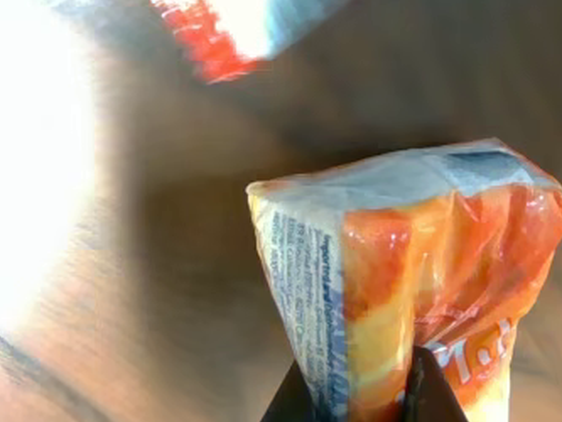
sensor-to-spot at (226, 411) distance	120 mm
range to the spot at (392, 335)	73 mm
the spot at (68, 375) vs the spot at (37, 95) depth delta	21 mm
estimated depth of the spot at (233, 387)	118 mm
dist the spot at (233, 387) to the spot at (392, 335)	55 mm
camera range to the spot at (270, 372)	119 mm
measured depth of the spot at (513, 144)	109 mm
